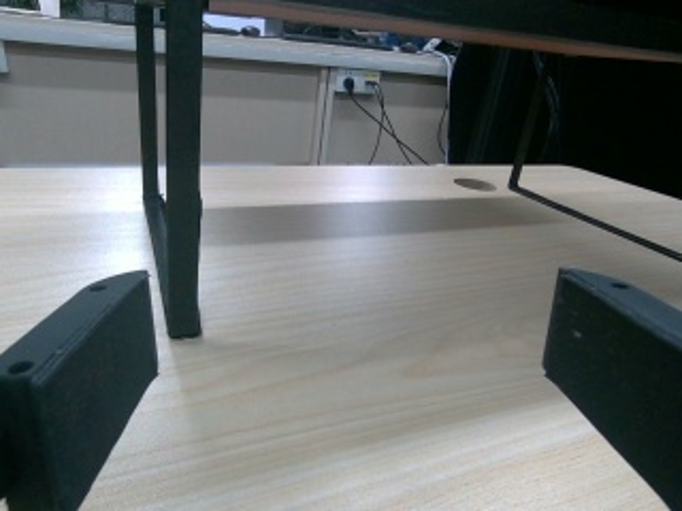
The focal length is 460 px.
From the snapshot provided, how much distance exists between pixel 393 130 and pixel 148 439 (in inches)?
63.59

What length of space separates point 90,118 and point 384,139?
0.972 meters

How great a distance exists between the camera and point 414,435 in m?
0.207

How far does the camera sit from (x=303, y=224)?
0.440 meters

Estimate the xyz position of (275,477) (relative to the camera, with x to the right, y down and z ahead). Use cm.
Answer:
(-2.5, 8.6, 17.7)

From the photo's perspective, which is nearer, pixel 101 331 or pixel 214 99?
pixel 101 331

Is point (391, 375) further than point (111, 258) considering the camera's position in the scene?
No

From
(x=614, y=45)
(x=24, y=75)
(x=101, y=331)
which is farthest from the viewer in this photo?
(x=24, y=75)

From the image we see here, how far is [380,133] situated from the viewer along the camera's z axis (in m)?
1.675

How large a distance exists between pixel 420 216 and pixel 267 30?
5.100 ft

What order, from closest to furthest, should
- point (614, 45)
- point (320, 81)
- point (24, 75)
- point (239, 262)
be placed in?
point (614, 45) → point (239, 262) → point (24, 75) → point (320, 81)

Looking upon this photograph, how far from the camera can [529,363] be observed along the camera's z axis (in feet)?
0.891

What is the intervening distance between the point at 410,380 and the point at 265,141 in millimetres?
1388

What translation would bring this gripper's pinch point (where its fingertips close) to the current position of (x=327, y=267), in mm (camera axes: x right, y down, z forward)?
(-14, 1, 246)

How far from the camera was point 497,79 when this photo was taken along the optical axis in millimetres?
1328

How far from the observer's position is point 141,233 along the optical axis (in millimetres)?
383

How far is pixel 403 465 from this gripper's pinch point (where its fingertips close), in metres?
0.112

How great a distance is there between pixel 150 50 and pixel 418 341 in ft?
1.098

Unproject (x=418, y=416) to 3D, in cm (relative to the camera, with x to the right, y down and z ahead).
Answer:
(3.6, 7.5, 21.9)

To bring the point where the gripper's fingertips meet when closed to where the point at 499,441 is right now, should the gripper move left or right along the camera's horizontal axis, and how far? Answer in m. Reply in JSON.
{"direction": "right", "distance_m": 0.068}

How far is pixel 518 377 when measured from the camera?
0.258 meters

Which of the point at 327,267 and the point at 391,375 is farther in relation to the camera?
the point at 327,267

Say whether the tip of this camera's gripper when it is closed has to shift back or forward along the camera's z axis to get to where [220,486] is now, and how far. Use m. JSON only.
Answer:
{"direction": "forward", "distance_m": 0.055}

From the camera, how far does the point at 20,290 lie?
277 millimetres

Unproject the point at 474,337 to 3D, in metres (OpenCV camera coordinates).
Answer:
(0.082, 0.051, 0.291)

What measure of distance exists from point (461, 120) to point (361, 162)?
15.39 inches

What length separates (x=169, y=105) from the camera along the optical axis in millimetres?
211
